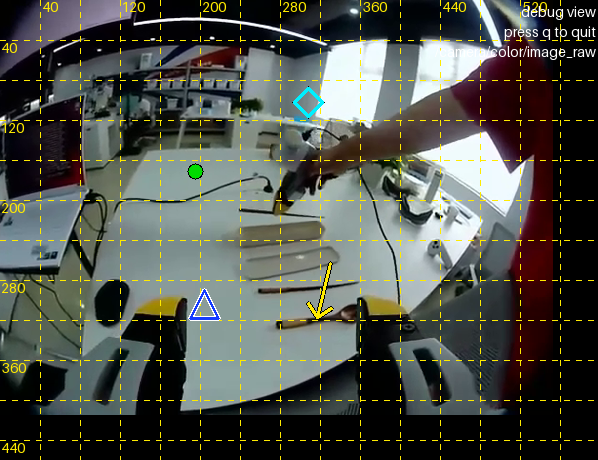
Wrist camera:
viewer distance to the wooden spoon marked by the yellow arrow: 32.1cm
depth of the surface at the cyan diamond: 462.7cm
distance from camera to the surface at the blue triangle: 31.4cm
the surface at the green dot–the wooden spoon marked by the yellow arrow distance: 72.6cm
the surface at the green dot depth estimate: 80.0cm
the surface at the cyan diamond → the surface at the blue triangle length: 527.0cm
